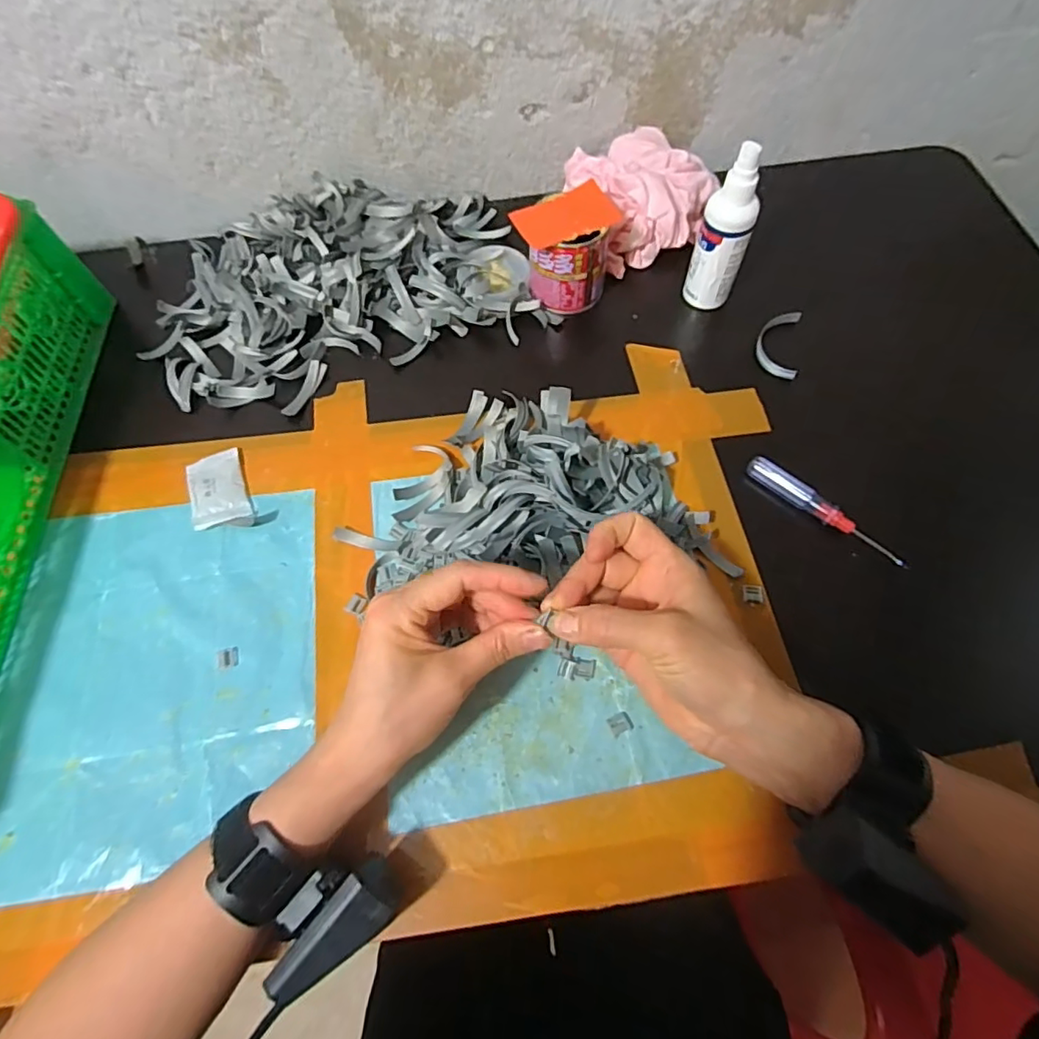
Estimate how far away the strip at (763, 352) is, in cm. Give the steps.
Edges: (787, 312), (781, 380)
Real size across the line of sight ~ 5.7 cm
Size in pixels = sqrt((787 - 781)**2 + (380 - 312)**2) = 68 px
Focal length ~ 570 px
Depth = focal length * real size / size in pixels = 570 * 5.7 / 68 = 47.8 cm
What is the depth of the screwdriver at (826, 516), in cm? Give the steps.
Edges: (748, 462), (904, 567)
Real size across the line of sight ~ 13.3 cm
Size in pixels = sqrt((904 - 748)**2 + (567 - 462)**2) = 188 px
Depth = focal length * real size / size in pixels = 570 * 13.3 / 188 = 40.3 cm
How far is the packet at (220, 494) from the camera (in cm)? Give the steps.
Edges: (229, 448), (249, 526)
Real size across the line of sight ~ 6.0 cm
Size in pixels = sqrt((249 - 229)**2 + (526 - 448)**2) = 81 px
Depth = focal length * real size / size in pixels = 570 * 6.0 / 81 = 42.2 cm
